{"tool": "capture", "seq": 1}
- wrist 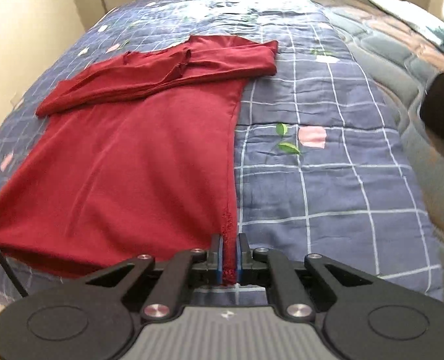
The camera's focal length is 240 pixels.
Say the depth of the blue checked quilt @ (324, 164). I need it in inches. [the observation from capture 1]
10.5 in

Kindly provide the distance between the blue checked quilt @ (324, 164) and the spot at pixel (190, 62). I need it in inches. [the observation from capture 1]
12.0 in

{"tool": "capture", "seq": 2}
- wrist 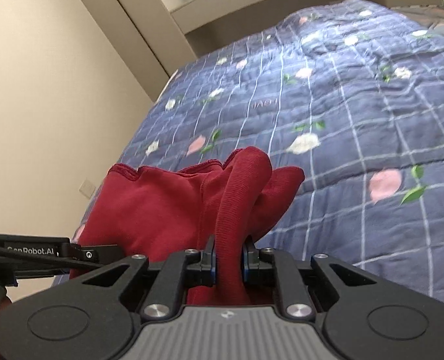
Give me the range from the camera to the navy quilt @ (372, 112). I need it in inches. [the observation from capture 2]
11.9 in

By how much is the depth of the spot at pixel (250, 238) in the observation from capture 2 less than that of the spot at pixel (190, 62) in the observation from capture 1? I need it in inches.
11.1 in

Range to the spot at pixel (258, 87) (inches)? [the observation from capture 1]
14.4 in

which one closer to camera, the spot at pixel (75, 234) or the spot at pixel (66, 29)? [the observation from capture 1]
The spot at pixel (75, 234)

